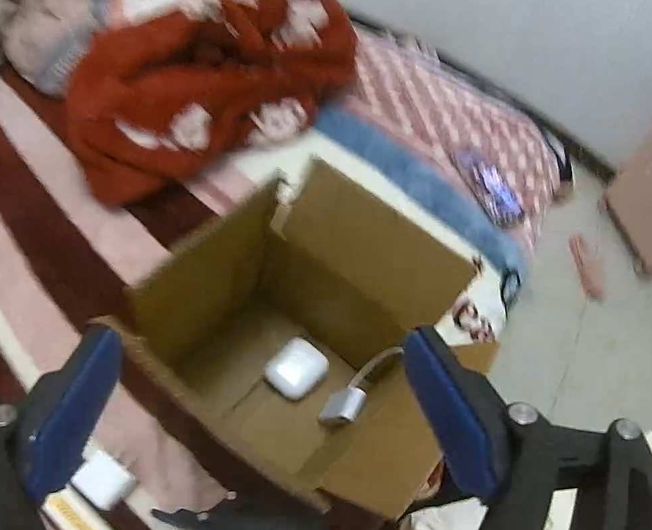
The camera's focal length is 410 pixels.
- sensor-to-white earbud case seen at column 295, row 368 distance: 0.362 m
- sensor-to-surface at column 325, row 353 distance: 0.399 m
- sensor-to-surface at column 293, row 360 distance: 0.365 m
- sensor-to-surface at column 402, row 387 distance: 0.288 m
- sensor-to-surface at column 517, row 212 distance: 0.586 m
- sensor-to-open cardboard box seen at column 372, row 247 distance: 0.306 m
